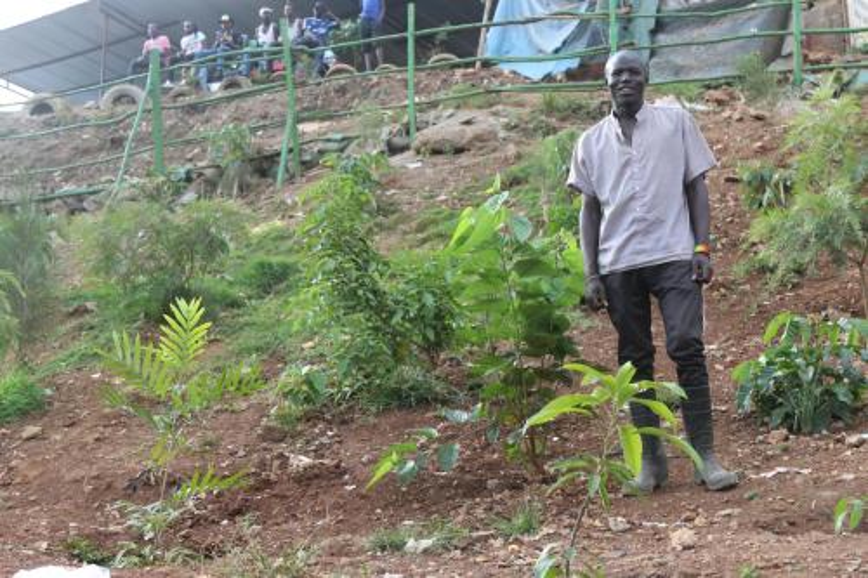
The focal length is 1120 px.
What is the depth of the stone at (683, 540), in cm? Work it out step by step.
Opposite edges: (669, 538), (698, 538)
Physical span: about 8.6 cm
Span in pixels = 698 - 669 = 29 px
Depth = focal length * physical span / span in pixels = 1120 * 8.6 / 29 = 332.1 cm
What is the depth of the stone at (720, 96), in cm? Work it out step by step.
Opposite edges: (704, 97), (733, 98)
Physical span: about 27.2 cm
Span in pixels = sqrt((733 - 704)^2 + (98 - 97)^2) = 29 px
Depth = focal length * physical span / span in pixels = 1120 * 27.2 / 29 = 1050.5 cm
